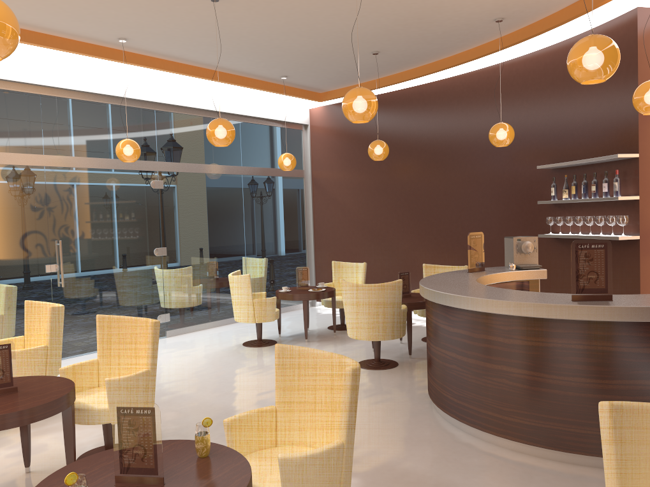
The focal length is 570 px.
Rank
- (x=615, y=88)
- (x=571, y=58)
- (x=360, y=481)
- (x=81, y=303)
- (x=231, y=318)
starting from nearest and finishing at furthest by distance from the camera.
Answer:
(x=571, y=58) → (x=360, y=481) → (x=615, y=88) → (x=81, y=303) → (x=231, y=318)

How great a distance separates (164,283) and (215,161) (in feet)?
7.11

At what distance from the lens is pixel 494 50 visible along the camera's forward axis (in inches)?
296

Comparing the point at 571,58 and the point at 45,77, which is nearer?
the point at 571,58

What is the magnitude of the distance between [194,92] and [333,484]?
24.2ft

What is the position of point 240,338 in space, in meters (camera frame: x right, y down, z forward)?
(-1.23, 1.39, 8.29)

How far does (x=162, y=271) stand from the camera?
847 cm

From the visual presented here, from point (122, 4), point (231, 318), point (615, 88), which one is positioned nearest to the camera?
point (122, 4)

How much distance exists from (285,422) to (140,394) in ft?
4.56

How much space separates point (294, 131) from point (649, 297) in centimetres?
769

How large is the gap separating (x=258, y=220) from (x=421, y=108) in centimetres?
335

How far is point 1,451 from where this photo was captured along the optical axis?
439cm

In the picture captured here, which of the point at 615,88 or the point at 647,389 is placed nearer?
the point at 647,389

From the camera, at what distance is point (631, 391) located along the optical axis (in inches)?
143

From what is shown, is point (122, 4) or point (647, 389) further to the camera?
point (122, 4)

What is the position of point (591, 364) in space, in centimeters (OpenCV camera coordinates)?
(174, 79, 370)

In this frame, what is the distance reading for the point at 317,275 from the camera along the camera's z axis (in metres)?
10.9

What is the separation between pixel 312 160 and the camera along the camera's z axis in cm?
1080

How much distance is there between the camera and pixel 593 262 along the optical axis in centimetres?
380

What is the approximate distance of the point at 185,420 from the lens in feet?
16.2

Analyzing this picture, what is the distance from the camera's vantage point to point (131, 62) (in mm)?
7491

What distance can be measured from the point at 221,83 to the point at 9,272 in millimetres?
4133

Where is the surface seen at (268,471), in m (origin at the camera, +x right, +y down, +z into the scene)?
(-0.29, 1.14, 2.84)
